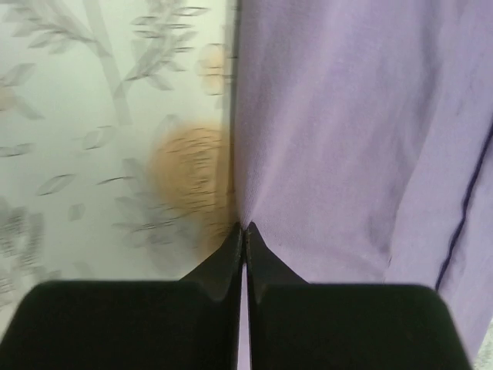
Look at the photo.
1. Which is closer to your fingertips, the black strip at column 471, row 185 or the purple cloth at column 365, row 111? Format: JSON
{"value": "purple cloth"}
